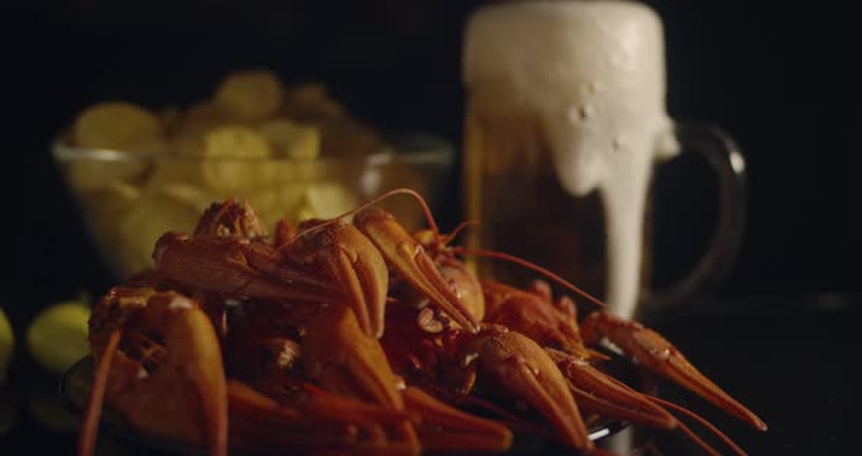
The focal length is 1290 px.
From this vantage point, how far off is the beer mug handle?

Roughly 0.63 m

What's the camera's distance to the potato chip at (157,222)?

Roughly 0.60 m

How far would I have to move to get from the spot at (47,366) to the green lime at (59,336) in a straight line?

Roughly 0.02 m

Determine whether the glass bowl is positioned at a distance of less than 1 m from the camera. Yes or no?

Yes

